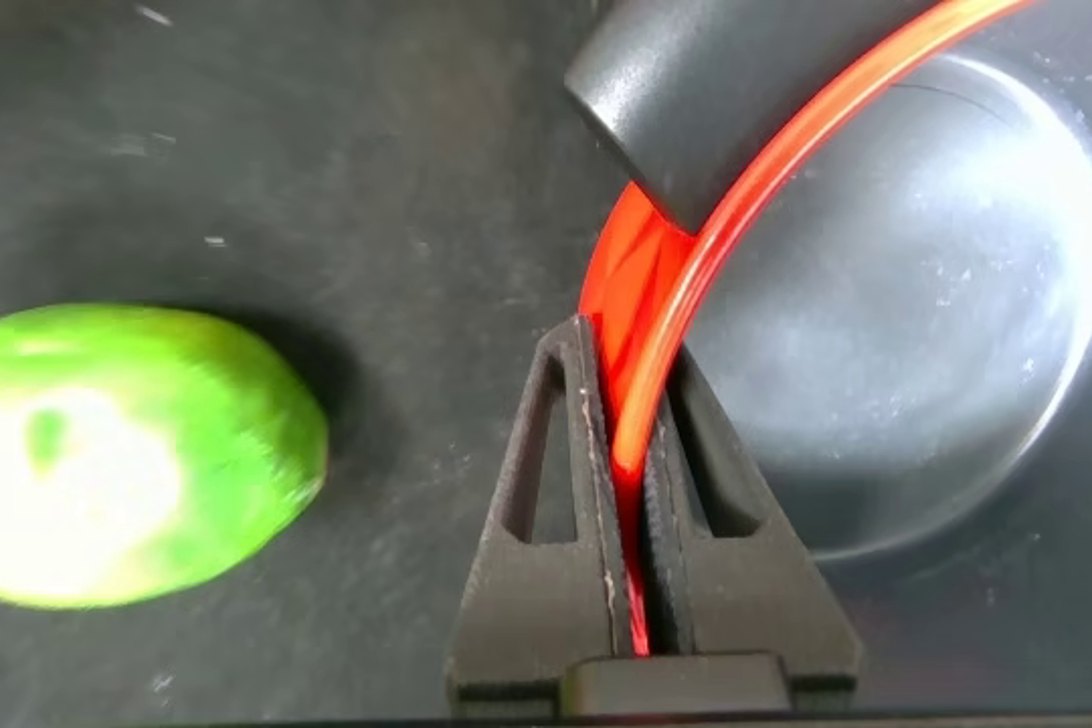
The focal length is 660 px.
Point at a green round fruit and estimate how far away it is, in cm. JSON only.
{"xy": [110, 456], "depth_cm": 12.1}
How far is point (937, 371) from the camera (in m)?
0.169
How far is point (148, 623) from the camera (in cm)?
19.4
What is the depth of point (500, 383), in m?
0.179
